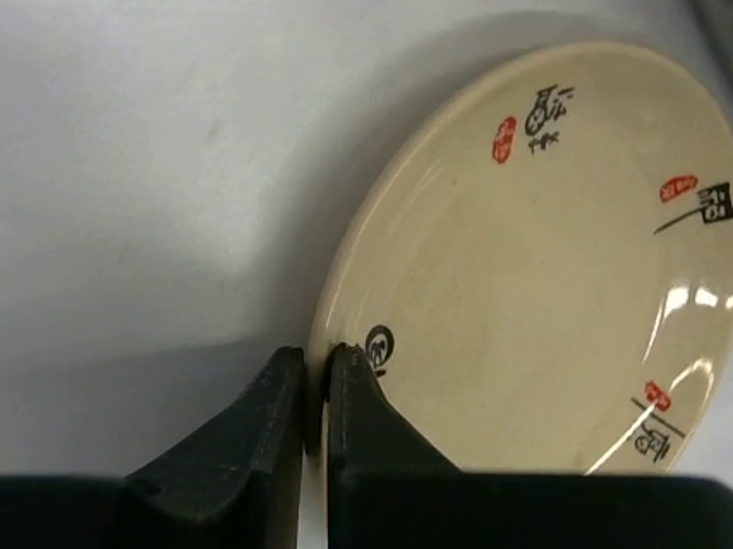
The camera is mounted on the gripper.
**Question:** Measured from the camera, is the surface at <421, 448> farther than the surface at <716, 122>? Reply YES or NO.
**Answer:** NO.

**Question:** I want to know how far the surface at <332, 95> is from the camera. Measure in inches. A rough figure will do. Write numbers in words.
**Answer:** Six inches.

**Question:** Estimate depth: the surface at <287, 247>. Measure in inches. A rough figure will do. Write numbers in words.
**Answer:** Six inches.

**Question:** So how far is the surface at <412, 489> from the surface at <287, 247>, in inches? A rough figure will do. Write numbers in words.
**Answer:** Five inches.

